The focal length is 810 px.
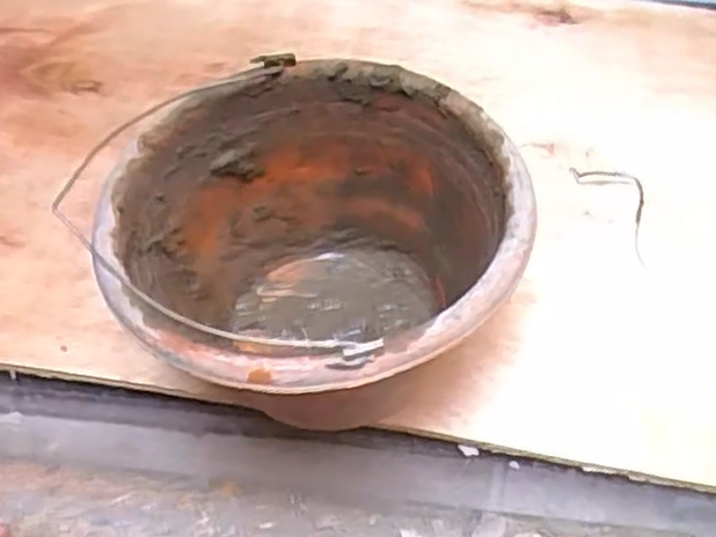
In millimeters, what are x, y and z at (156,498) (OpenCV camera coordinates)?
(-152, 174, 643)

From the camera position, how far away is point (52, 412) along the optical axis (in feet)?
2.159

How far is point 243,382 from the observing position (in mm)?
425

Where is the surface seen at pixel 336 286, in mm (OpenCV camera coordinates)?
(-17, 14, 653)

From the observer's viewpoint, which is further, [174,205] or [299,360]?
[174,205]

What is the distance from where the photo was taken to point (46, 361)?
62.6cm

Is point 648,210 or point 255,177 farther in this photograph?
point 648,210

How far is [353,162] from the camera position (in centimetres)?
60.0

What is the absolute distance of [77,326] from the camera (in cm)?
63.9

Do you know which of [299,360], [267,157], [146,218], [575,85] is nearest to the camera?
[299,360]

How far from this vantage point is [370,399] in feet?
1.723

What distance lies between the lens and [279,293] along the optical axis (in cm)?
64.9

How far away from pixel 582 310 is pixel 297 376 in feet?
1.010

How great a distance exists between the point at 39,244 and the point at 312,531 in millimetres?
316

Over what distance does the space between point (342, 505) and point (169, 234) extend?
250 mm

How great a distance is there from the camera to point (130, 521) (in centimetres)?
63.7

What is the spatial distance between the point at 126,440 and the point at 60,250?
6.32 inches

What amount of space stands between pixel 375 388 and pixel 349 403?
20 millimetres

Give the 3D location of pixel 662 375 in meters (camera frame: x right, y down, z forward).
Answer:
(0.230, 0.081, 0.603)

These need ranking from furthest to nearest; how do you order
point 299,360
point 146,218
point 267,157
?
point 267,157 > point 146,218 > point 299,360

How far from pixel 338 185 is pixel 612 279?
0.238m

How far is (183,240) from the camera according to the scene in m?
0.556

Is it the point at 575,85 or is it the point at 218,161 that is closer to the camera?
the point at 218,161
